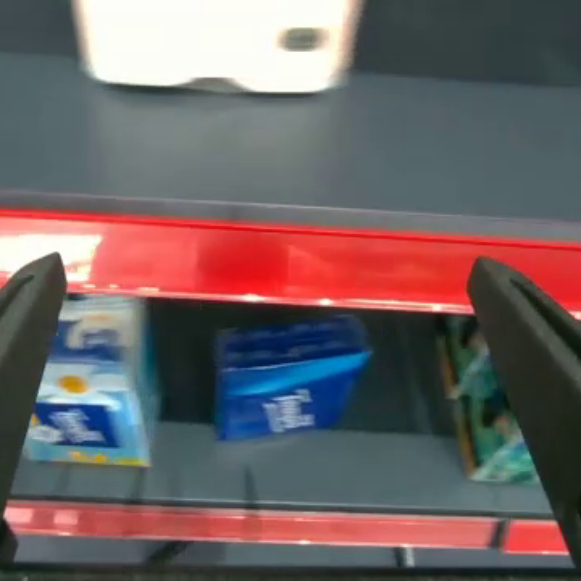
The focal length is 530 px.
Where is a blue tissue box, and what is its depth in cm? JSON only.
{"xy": [292, 365], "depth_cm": 52.4}
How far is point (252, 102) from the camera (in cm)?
32.0
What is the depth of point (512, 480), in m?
0.596
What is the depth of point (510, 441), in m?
0.528
